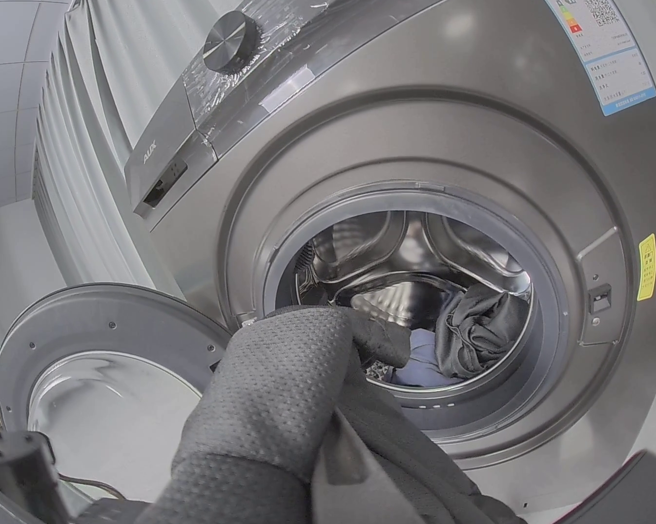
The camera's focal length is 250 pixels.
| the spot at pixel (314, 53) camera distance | 16 centimetres. |
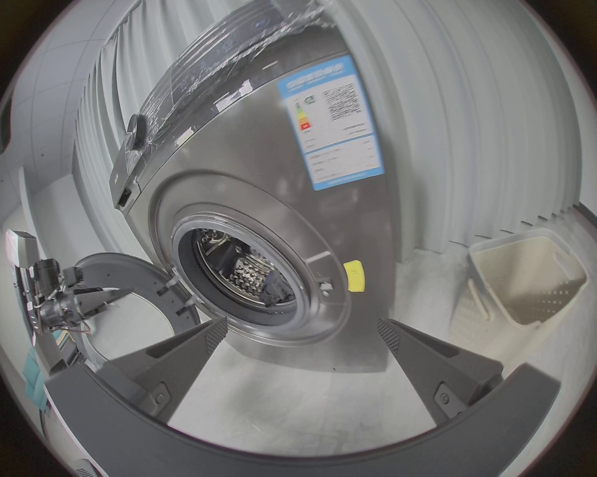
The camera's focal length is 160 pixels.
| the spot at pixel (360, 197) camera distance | 15 centimetres. |
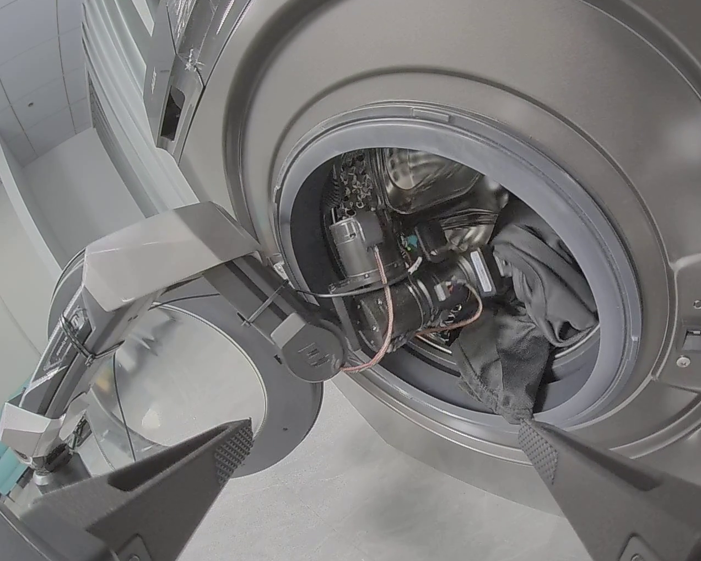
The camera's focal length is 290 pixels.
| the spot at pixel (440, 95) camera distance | 11 centimetres. |
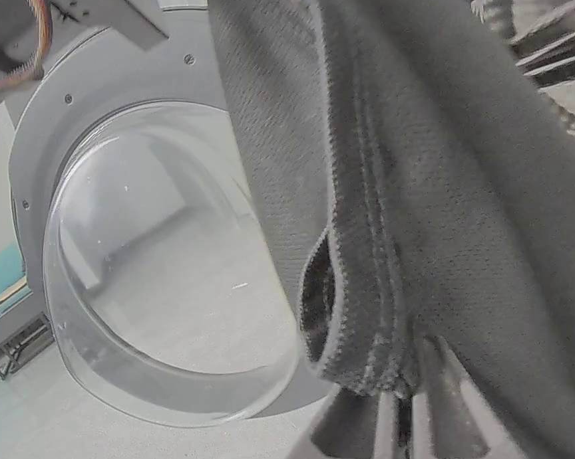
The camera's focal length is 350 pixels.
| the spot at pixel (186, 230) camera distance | 35 centimetres. |
